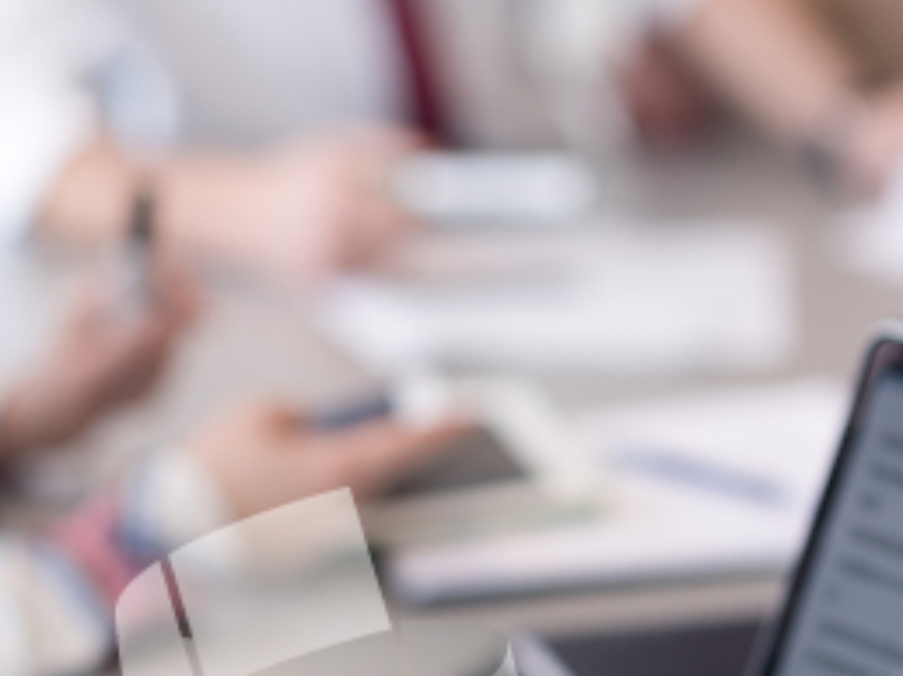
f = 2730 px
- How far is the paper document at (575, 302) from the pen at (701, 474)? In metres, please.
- 0.330m
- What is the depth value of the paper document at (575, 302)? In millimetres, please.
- 1714mm
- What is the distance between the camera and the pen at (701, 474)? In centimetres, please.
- 141.9cm
